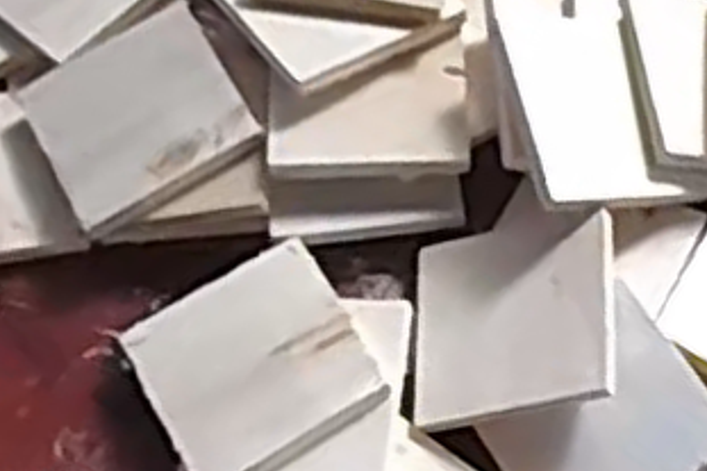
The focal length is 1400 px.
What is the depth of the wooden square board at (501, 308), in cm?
60.6
